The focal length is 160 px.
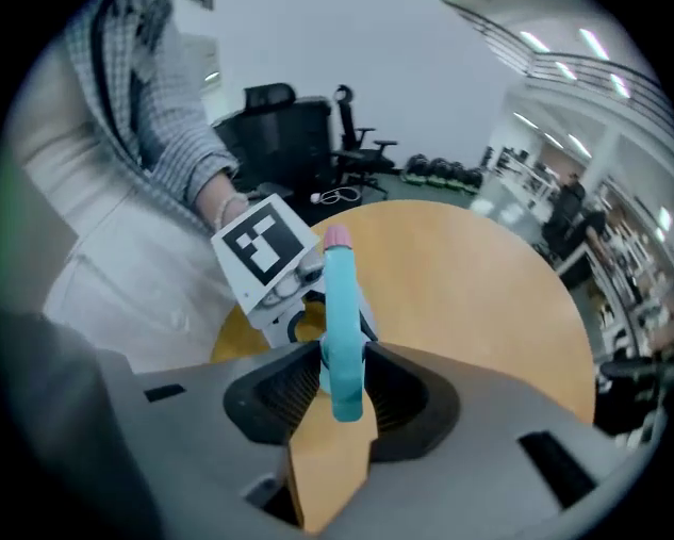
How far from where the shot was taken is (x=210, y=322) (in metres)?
0.213

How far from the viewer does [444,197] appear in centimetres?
189.7

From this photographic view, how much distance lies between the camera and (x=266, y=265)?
0.120 meters

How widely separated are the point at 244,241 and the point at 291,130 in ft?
5.192

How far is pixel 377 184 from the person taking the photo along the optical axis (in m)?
1.880

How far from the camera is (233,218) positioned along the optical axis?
6.45 inches

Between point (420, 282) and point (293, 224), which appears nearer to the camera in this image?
point (293, 224)

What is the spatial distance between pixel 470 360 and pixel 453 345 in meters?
0.042

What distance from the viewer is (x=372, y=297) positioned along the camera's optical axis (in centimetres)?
28.1

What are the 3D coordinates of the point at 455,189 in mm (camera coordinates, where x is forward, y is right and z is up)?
(1981, 1827, 1246)

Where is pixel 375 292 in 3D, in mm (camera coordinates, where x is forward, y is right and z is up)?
(287, 70, -41)

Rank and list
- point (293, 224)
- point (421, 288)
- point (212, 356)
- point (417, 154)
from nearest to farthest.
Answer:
1. point (293, 224)
2. point (212, 356)
3. point (421, 288)
4. point (417, 154)

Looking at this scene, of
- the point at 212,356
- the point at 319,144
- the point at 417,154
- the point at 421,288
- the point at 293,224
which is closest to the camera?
the point at 293,224

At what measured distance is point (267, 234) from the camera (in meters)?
0.120

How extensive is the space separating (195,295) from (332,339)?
216 millimetres

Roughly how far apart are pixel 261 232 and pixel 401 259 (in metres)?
0.293

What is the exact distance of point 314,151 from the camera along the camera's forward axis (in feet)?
4.540

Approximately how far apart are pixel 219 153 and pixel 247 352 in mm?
283

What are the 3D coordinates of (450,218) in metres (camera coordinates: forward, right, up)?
(0.423, 0.354, 0.158)

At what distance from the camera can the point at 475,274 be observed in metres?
0.302

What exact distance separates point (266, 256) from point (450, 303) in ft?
1.048

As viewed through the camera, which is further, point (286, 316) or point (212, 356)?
point (212, 356)
